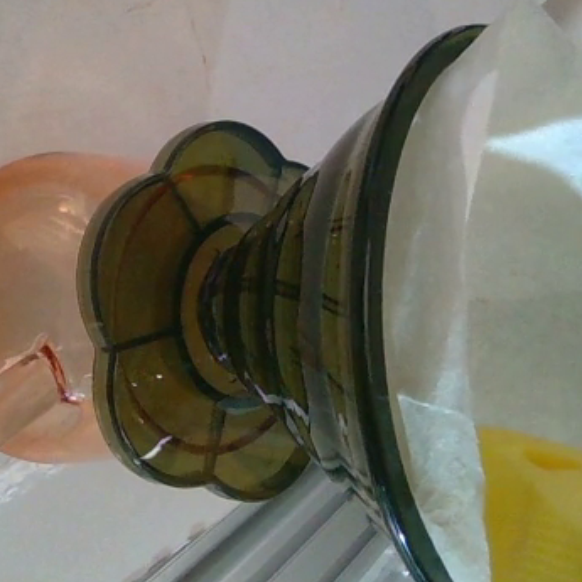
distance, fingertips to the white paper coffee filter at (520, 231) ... 2.2 inches
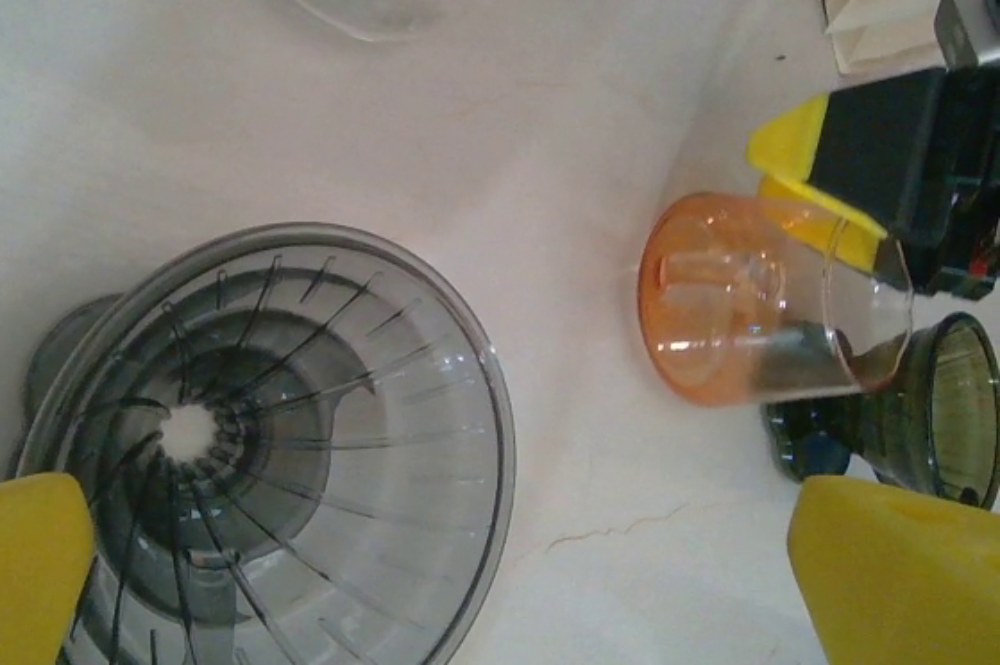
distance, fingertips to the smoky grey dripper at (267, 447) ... 4.7 inches
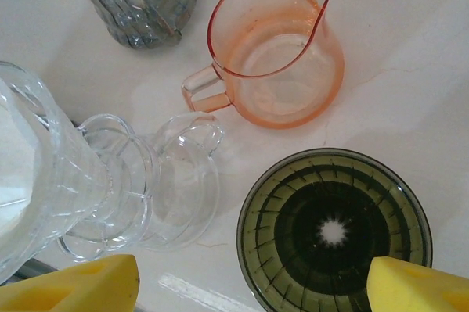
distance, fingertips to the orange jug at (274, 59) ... 9.2 inches
